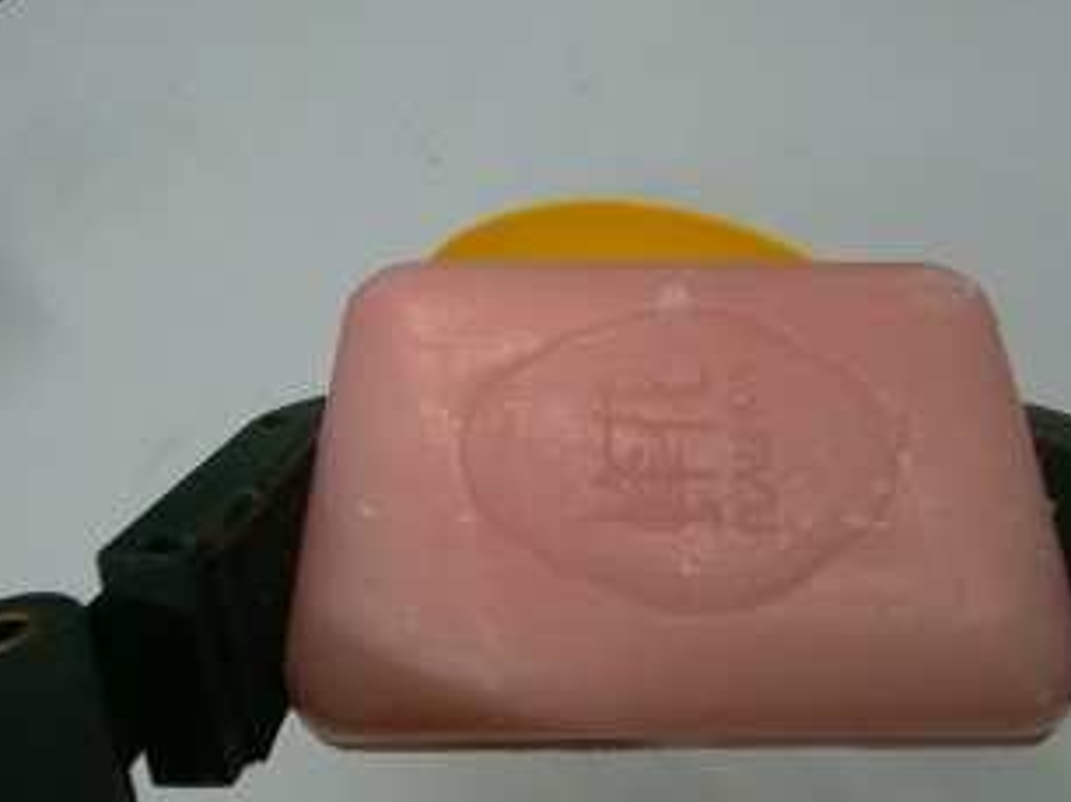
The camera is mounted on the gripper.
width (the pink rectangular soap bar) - 51 mm
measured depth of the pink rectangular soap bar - 74 mm
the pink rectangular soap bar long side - 75 mm
